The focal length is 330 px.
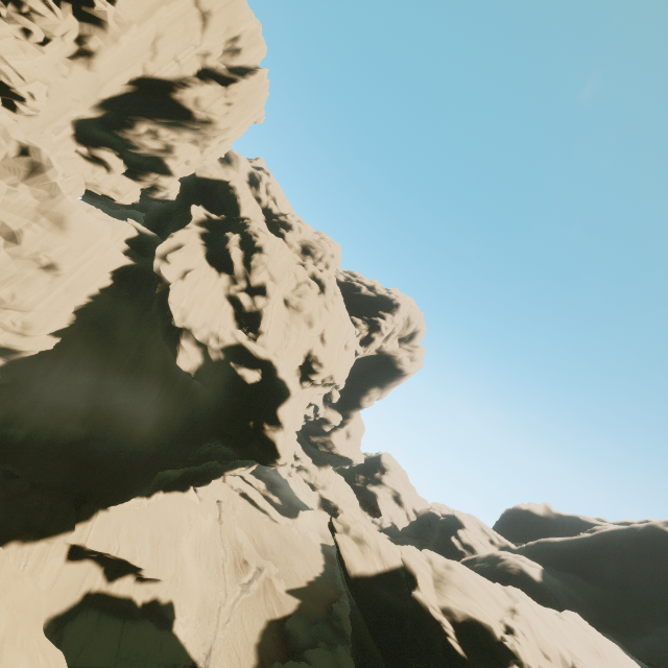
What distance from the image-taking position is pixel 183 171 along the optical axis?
36156 mm

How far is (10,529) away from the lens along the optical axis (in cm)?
2189

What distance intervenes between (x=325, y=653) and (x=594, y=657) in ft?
81.1

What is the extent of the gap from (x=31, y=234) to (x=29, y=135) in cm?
665

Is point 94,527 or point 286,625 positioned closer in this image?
point 94,527

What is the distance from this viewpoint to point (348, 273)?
64625 millimetres

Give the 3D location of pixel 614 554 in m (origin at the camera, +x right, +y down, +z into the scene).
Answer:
(37.71, 29.70, 44.94)

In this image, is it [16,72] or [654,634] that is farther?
[654,634]

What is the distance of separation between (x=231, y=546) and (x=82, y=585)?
21399 millimetres

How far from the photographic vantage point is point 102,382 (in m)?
23.9

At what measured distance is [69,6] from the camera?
1947 cm

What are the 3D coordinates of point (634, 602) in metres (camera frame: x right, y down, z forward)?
(35.54, 31.84, 39.56)

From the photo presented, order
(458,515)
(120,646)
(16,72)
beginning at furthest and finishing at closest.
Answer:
(458,515) > (120,646) > (16,72)

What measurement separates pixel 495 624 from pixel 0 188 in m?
38.1

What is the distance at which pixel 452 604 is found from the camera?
21016 millimetres

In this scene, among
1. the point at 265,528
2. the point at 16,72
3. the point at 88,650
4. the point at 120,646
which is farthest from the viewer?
the point at 265,528

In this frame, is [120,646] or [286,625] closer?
[120,646]

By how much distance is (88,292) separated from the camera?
24438mm

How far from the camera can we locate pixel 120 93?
1009 inches

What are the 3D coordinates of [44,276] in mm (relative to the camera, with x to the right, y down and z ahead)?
(-18468, -3694, 21297)

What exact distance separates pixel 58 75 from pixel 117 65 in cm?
363

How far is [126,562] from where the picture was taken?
27.2m

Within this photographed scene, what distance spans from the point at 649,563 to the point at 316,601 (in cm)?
4145
